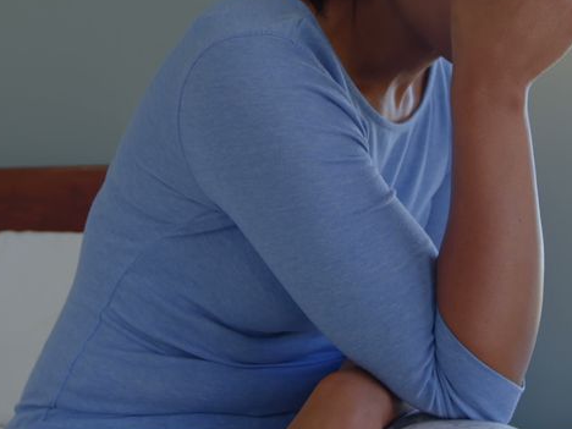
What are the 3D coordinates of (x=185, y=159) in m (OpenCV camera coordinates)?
(-0.08, -0.05, 0.87)

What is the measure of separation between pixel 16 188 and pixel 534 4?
150 centimetres

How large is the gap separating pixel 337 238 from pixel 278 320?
15cm

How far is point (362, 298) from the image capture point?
0.80 m

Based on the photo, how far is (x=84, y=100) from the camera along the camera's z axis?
7.40 ft

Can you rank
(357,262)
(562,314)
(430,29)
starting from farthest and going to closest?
(562,314)
(430,29)
(357,262)

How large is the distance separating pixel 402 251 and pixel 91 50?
158 centimetres

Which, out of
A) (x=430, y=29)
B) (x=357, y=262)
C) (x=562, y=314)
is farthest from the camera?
(x=562, y=314)

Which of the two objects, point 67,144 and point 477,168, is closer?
point 477,168

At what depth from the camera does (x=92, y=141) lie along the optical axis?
2245 millimetres

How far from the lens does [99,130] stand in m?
2.25

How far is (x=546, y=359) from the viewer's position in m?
2.07

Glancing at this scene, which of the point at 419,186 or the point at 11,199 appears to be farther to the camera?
the point at 11,199

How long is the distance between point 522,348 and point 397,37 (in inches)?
13.1

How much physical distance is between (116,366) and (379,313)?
25 cm

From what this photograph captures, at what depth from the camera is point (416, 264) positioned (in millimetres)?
824

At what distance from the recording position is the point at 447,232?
2.75 ft

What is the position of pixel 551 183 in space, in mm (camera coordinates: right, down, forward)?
(540, -61, 2084)

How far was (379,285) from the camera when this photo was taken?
800mm

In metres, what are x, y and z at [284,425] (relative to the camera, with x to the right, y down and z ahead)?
(0.00, 0.19, 0.97)

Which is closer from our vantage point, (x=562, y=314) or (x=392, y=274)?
(x=392, y=274)

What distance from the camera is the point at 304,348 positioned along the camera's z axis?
968 millimetres

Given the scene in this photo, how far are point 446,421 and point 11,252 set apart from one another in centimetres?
123
